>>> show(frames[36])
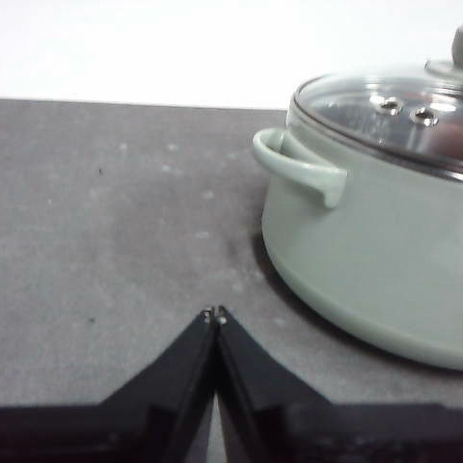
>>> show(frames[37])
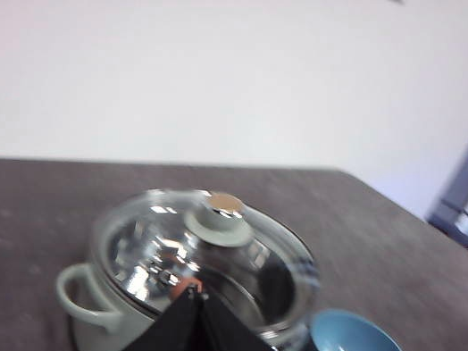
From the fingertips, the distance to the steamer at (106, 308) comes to 0.237m.
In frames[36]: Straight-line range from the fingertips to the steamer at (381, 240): 0.150m.
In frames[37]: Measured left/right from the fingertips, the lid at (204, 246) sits 0.007m right.
